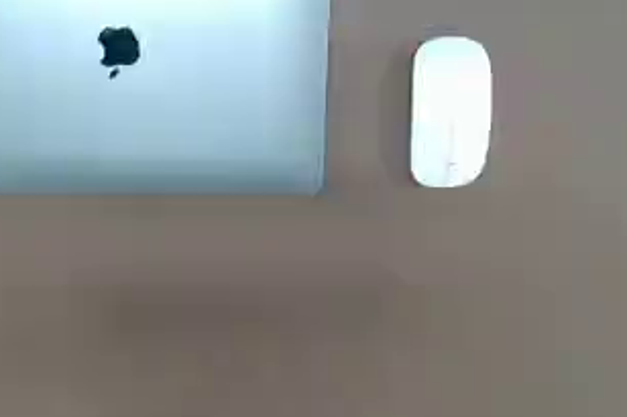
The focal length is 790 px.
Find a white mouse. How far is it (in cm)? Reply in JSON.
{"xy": [452, 66], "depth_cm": 57.7}
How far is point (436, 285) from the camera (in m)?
0.624
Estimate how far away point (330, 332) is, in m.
0.631
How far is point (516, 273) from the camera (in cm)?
62.3
